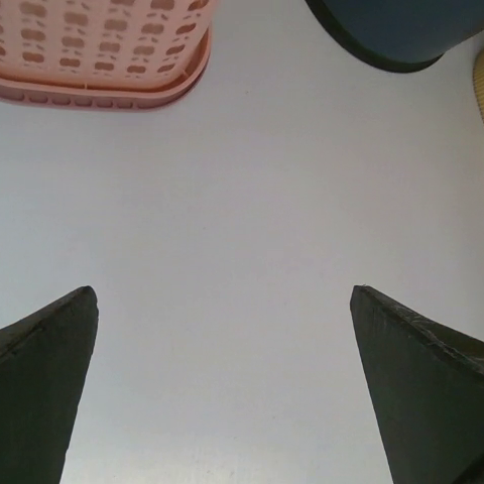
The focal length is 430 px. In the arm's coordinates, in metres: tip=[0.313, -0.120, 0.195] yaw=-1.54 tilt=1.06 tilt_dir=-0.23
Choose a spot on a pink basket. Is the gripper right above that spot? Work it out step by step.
Pink basket: pixel (61, 49)
Where the gripper would land: (121, 297)
Offset right in the picture ≈ -0.051 m
Offset up in the picture ≈ 0.153 m
Picture right, in the arm's axes = (cos(yaw), sin(yaw)) = (cos(-1.54), sin(-1.54)) = (0.031, -1.000)
Picture up, in the arm's axes = (-sin(yaw), cos(yaw)) = (1.000, 0.031)
Move = offset right × picture right + offset up × picture up = -0.051 × (0.031, -1.000) + 0.153 × (1.000, 0.031) = (0.151, 0.056) m
Target = tip + move = (0.313, -0.120) + (0.151, 0.056) = (0.464, -0.064) m
Distance to move = √(0.151² + 0.056²) = 0.161 m
Lined up (within 0.02 m)? 0.161 ≥ 0.02, so no
